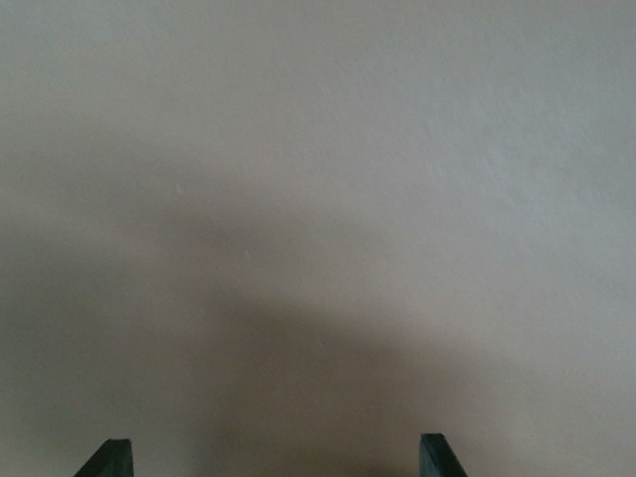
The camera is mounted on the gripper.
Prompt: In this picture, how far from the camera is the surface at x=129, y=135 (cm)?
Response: 32.9 centimeters.

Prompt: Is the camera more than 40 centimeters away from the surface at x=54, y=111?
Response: Nope.

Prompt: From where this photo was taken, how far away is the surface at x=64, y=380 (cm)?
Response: 35.9 centimeters.

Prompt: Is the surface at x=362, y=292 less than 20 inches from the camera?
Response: Yep.

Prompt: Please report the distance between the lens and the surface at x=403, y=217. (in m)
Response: 0.322 meters.

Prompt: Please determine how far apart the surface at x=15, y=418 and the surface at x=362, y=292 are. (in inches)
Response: 11.3 inches.

